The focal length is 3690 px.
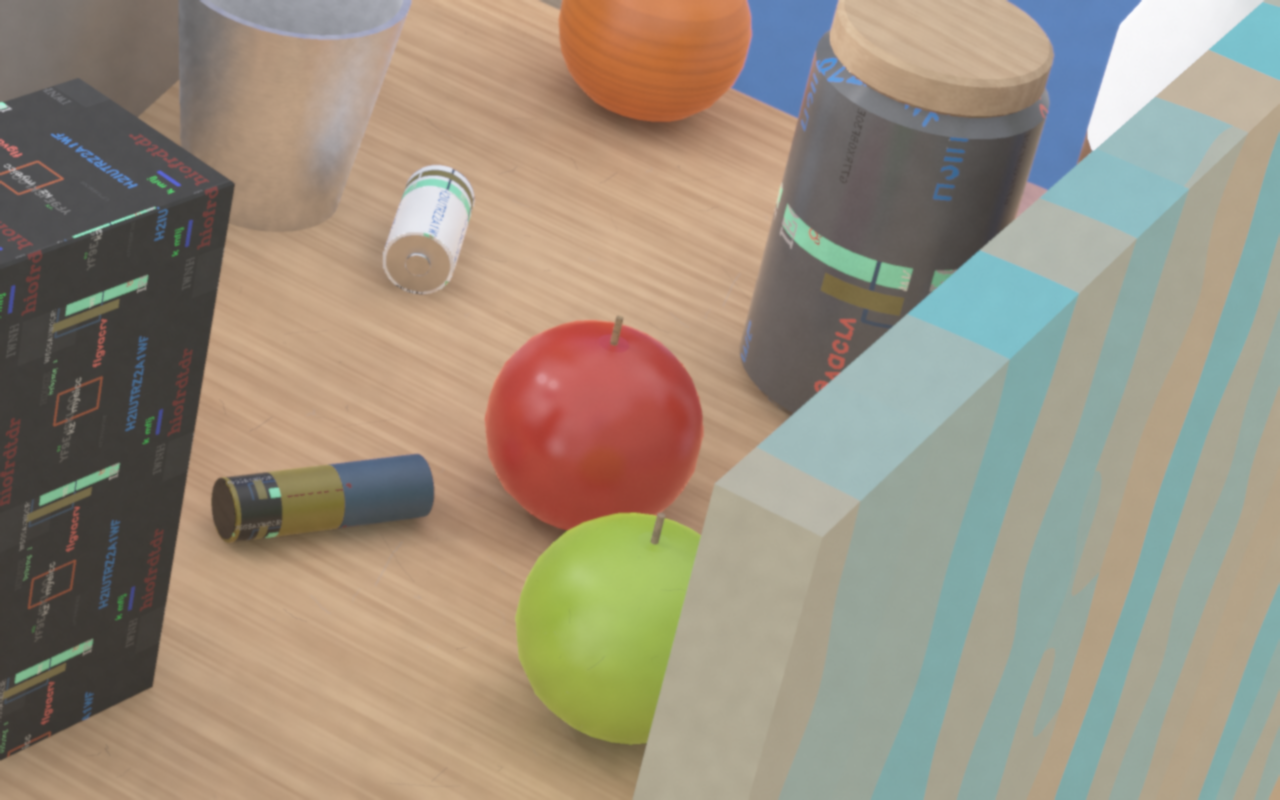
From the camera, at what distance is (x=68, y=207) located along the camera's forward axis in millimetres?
983

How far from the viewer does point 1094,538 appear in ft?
2.531

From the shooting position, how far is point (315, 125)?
4.294 ft

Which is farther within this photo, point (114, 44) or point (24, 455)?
point (114, 44)

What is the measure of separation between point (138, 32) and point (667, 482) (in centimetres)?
29.9

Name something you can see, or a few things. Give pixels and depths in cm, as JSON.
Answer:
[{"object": "jar", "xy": [892, 178], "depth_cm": 123.8}]

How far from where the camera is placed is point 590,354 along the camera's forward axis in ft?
3.905

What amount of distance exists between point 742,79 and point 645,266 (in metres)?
1.404

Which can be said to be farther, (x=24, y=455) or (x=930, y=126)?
(x=930, y=126)

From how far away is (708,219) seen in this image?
1.409 m

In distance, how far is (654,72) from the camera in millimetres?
1422

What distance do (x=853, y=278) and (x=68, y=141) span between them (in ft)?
1.119

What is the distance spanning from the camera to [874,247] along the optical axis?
1253 millimetres

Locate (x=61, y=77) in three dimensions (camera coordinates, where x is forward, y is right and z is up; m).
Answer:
(1.297, -0.204, 0.113)

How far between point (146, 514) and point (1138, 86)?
34.4cm

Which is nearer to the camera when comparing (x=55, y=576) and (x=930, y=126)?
(x=55, y=576)

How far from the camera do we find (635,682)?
3.590 ft

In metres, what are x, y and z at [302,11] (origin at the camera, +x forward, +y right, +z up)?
(1.359, -0.124, 0.143)
